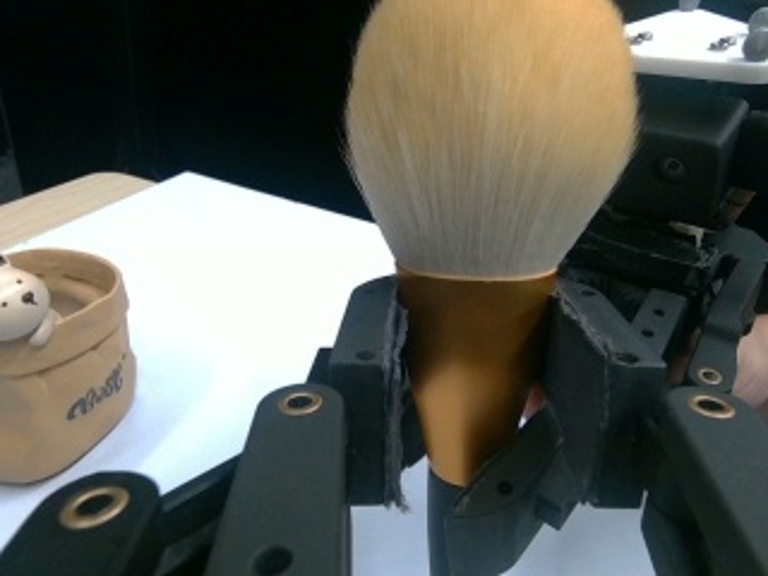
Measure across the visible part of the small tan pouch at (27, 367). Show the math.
Actual size ≈ 10.9 cm
Opposite edges: (27, 250), (27, 483)
Size in the image = 483 - 250 = 233 px
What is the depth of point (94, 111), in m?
1.103
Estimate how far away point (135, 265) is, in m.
0.391
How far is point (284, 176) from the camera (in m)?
1.009
